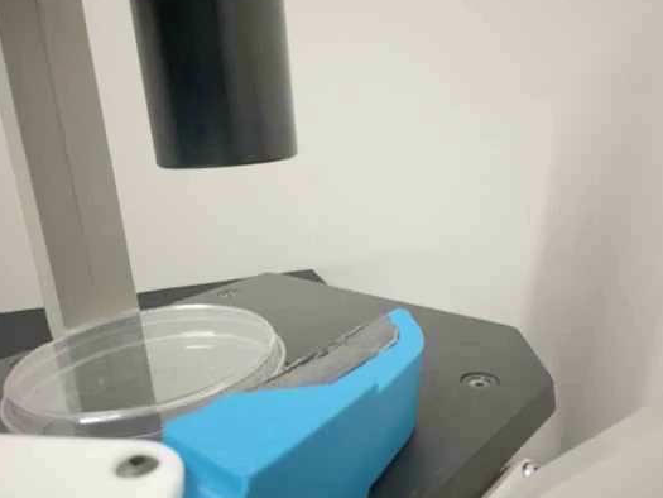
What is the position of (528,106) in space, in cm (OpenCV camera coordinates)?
(10.6, -7.6, 30.0)

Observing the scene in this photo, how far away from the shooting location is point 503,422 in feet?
0.472

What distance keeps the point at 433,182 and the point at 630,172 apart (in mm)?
134

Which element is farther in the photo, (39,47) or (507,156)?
(507,156)

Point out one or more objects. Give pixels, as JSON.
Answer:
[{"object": "clear dish", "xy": [142, 363]}]

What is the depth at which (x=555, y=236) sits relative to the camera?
308 millimetres

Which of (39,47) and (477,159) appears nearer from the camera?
(39,47)

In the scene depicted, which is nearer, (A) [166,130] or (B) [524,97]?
(A) [166,130]

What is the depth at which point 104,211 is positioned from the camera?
0.258 m

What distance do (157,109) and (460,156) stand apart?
232mm

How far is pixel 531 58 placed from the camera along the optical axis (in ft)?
0.956

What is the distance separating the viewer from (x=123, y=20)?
0.647m

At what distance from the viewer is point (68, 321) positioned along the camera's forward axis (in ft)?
0.828

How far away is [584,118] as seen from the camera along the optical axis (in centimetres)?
27.6

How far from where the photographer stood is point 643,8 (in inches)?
9.51

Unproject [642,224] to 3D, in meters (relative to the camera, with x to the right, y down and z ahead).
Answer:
(0.145, -0.011, 0.260)

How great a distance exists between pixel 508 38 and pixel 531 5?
2.0cm

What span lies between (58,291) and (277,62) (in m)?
0.158
